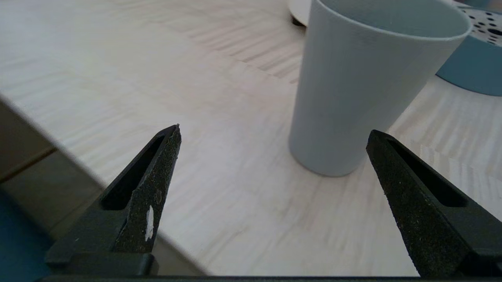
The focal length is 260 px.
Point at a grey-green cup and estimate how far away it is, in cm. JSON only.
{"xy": [381, 44], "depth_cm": 12.4}
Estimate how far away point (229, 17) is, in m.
0.43
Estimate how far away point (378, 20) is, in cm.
17.6
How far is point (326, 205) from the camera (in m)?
0.20
